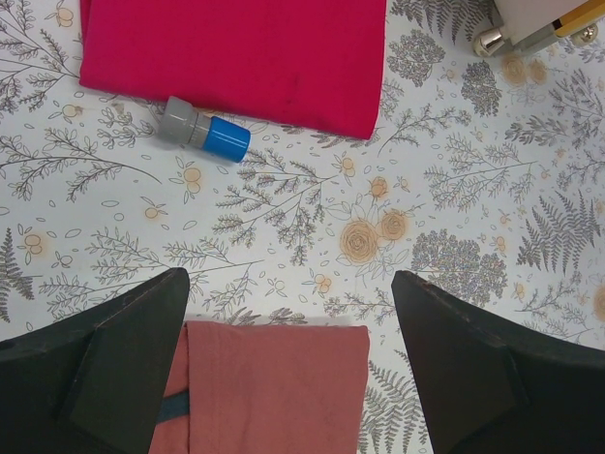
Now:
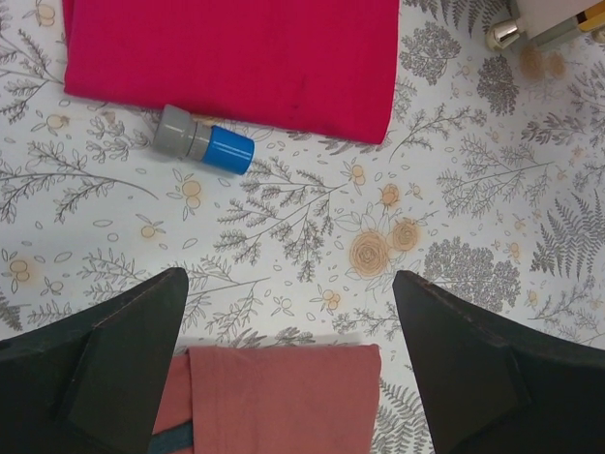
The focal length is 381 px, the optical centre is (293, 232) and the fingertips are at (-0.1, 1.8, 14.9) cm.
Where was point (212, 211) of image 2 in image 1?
[211, 196]
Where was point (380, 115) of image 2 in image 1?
[369, 112]
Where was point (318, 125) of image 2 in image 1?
[311, 119]
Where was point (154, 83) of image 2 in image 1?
[160, 78]
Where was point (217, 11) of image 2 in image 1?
[217, 14]
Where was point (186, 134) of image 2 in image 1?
[187, 122]
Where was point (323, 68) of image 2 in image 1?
[315, 67]
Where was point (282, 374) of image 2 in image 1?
[274, 349]
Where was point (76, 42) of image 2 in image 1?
[92, 39]
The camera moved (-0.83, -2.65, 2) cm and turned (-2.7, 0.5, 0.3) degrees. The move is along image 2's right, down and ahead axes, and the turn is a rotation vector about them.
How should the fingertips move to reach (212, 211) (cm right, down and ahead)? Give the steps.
Match in image 1: (211, 196)
Lens distortion: small
Corrected for the turn = (211, 196) rotated by (2.7, -0.5, -0.3) degrees = (207, 178)
Parallax in y = 178 - 211 = -33 px
Pixels from centre = 178 - 232 = -54 px
Depth = (focal length * move down - pixels from centre * move ahead) / parallax = (381 * (-2.65) - (-54) * 2) / (-33) = (-1009.65 - (-108)) / (-33) = -901.65 / (-33) = 27.3 cm
Right of the camera = (x - centre x) * depth / focal length = (212 - 293) * 27.3 / 381 = -5.8 cm
Down from the camera = (y - centre y) * depth / focal length = (211 - 232) * 27.3 / 381 = -1.5 cm
From the fingertips = (right, down, depth) - fingertips = (-5.8, -1.5, 27.3) - (-0.1, 1.8, 14.9) = (-5.7, -3.3, 12.4) cm
Between the fingers? no
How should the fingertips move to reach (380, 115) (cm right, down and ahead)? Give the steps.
Match in image 1: (369, 112)
Lens distortion: small
Corrected for the turn = (369, 112) rotated by (2.7, -0.5, -0.3) degrees = (366, 92)
Parallax in y = 92 - 115 = -23 px
Pixels from centre = 92 - 232 = -140 px
Depth = (focal length * move down - pixels from centre * move ahead) / parallax = (381 * (-2.65) - (-140) * 2) / (-23) = (-1009.65 - (-280)) / (-23) = -729.65 / (-23) = 31.7 cm
Right of the camera = (x - centre x) * depth / focal length = (380 - 293) * 31.7 / 381 = 7.2 cm
Down from the camera = (y - centre y) * depth / focal length = (115 - 232) * 31.7 / 381 = -9.7 cm
From the fingertips = (right, down, depth) - fingertips = (7.2, -9.7, 31.7) - (-0.1, 1.8, 14.9) = (7.3, -11.5, 16.8) cm
Between the fingers? no
